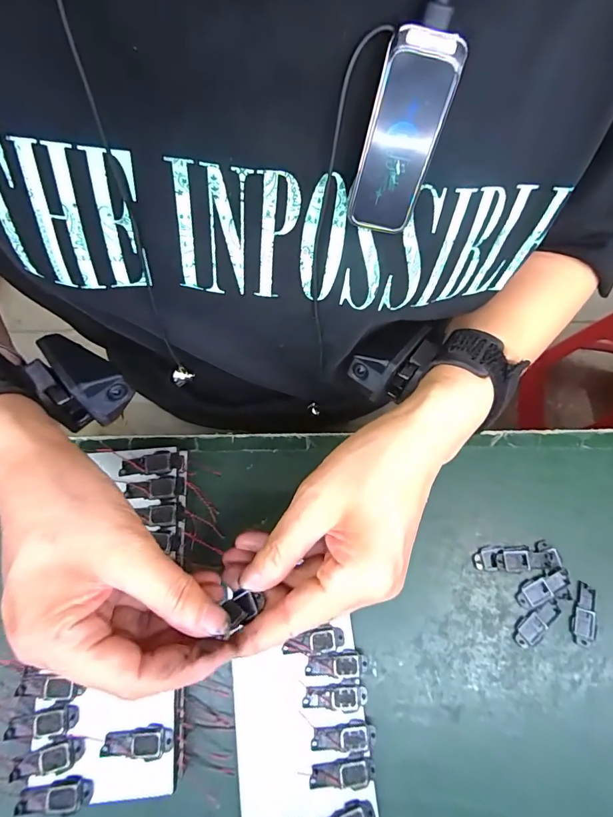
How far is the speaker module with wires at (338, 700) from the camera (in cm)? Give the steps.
Edges: (302, 698), (366, 698)
Real span ~ 4.0 cm
Span in pixels = 366 - 302 = 64 px
Focal length ~ 430 px
Distance = focal length * real span / span in pixels = 430 * 4.0 / 64 = 26.9 cm
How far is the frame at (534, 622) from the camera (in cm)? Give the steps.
Edges: (554, 601), (522, 647)
Real span ~ 3.8 cm
Span in pixels = sqrt((554 - 522)**2 + (647 - 601)**2) = 56 px
Distance = focal length * real span / span in pixels = 430 * 3.8 / 56 = 29.2 cm
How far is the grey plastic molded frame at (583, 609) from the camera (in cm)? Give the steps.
Edges: (586, 583), (582, 646)
Real span ~ 4.3 cm
Span in pixels = sqrt((586 - 582)**2 + (646 - 583)**2) = 63 px
Distance = focal length * real span / span in pixels = 430 * 4.3 / 63 = 29.3 cm
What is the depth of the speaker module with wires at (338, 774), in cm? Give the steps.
Edges: (309, 777), (374, 773)
Real span ~ 3.9 cm
Span in pixels = sqrt((374 - 309)**2 + (777 - 773)**2) = 65 px
Distance = focal length * real span / span in pixels = 430 * 3.9 / 65 = 25.8 cm
